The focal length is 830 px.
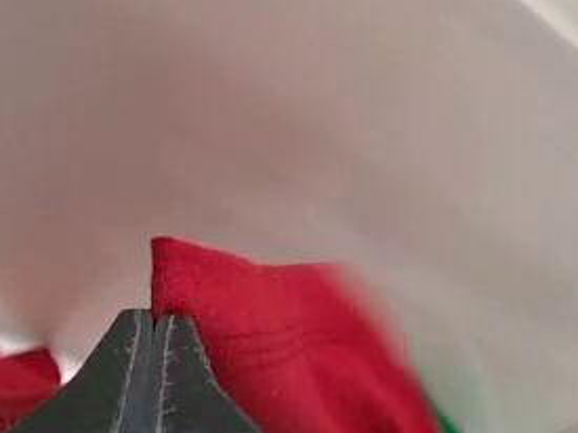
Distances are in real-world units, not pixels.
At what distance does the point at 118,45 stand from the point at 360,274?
342 mm

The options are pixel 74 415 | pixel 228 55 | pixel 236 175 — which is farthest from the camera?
pixel 236 175

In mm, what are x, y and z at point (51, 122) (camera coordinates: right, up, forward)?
(-185, 73, 628)

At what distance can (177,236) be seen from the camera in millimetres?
738

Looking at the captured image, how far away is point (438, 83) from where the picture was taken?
644mm

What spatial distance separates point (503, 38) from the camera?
62.2 cm

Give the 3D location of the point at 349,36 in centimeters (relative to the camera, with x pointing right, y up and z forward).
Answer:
(4.2, 12.8, 60.2)

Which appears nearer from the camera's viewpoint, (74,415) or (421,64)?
(74,415)

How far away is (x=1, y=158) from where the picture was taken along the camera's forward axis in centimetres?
64.9

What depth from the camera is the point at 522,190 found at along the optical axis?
0.740 m

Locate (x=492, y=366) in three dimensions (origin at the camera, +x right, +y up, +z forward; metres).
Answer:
(0.224, -0.168, 0.947)

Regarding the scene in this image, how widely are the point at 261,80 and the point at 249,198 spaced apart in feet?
0.412

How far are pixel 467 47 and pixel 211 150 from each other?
0.209 metres

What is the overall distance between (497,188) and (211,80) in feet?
0.899

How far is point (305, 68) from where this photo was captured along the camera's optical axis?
618 mm

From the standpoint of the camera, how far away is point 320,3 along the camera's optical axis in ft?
1.895

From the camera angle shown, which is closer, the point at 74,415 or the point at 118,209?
the point at 74,415

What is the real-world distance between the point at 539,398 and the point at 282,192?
0.480 metres

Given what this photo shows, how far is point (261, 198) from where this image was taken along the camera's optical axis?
714 mm

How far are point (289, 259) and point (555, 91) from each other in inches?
10.65

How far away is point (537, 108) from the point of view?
0.675 metres

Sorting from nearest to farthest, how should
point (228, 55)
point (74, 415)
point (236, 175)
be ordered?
1. point (74, 415)
2. point (228, 55)
3. point (236, 175)
